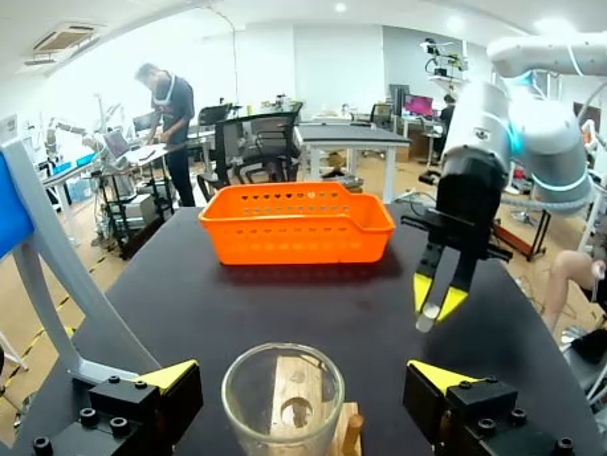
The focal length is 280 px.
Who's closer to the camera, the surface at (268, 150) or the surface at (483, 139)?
Closer: the surface at (483, 139)

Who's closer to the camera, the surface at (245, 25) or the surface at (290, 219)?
Closer: the surface at (290, 219)

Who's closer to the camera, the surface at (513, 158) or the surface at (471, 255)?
Closer: the surface at (471, 255)

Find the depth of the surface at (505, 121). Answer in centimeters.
Close to 29.7 centimeters.

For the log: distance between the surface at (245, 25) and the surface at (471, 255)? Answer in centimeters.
I'd say 531.5 centimeters.

